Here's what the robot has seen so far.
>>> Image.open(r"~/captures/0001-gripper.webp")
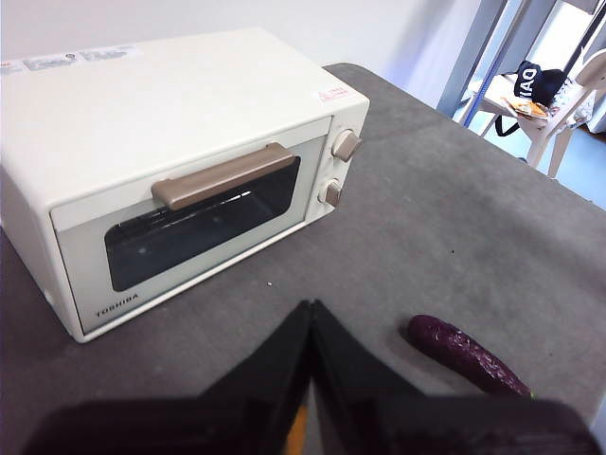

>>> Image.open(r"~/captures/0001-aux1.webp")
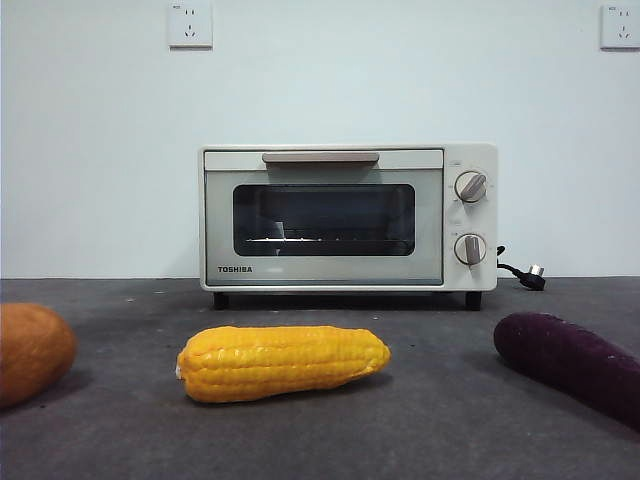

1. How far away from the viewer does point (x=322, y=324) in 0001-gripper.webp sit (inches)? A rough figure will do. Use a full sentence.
The camera sees point (x=322, y=324) in 0001-gripper.webp at a depth of 4 inches.
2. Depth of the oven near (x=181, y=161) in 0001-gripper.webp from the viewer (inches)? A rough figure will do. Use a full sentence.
The camera sees the oven near (x=181, y=161) in 0001-gripper.webp at a depth of 14 inches.
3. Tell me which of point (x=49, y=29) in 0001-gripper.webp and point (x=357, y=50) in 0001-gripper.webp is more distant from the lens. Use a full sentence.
Of point (x=49, y=29) in 0001-gripper.webp and point (x=357, y=50) in 0001-gripper.webp, the more remote from the camera is point (x=357, y=50) in 0001-gripper.webp.
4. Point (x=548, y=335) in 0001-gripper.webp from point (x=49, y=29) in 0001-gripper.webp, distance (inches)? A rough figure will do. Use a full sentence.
Measured point to point, point (x=548, y=335) in 0001-gripper.webp and point (x=49, y=29) in 0001-gripper.webp are 31 inches apart.
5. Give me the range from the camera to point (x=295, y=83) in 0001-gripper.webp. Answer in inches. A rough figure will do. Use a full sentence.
The camera sees point (x=295, y=83) in 0001-gripper.webp at a depth of 19 inches.
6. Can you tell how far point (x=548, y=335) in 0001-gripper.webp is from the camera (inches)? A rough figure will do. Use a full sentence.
From the look of it, point (x=548, y=335) in 0001-gripper.webp is 23 inches from the camera.
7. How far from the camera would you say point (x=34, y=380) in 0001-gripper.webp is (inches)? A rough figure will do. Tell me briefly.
From the lens, point (x=34, y=380) in 0001-gripper.webp is about 16 inches away.
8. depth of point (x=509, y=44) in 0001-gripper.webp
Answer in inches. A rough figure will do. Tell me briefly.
Point (x=509, y=44) in 0001-gripper.webp sits 45 inches from the camera.
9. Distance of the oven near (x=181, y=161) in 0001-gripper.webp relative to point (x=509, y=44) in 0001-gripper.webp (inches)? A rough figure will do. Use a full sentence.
The real-world distance between point (x=509, y=44) in 0001-gripper.webp and the oven near (x=181, y=161) in 0001-gripper.webp is approximately 44 inches.
